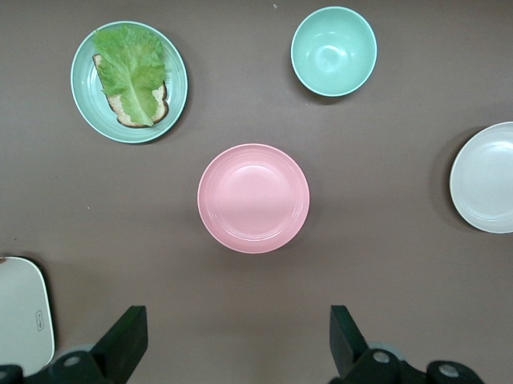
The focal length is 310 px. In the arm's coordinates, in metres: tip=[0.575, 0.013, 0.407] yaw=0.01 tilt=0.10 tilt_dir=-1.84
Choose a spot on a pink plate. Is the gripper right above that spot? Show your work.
Pink plate: at (254, 198)
Spot straight below the gripper: (259, 188)
Error right in the picture ≈ -0.009 m
Error up in the picture ≈ -0.018 m
Picture right, in the arm's axes = (cos(yaw), sin(yaw)) = (cos(0.01), sin(0.01)) = (1.000, 0.010)
Picture up, in the arm's axes = (-sin(yaw), cos(yaw)) = (-0.010, 1.000)
Move = error right · picture right + error up · picture up = -0.009 · (1.000, 0.010) + (-0.018) · (-0.010, 1.000) = (-0.009, -0.018) m
Goal = tip + move = (0.575, 0.013) + (-0.009, -0.018) = (0.566, -0.005) m
Length of the move = √((-0.009)² + (-0.018)²) = 0.02012 m
Lined up (within 0.02 m)? 0.02012 ≥ 0.02, so no
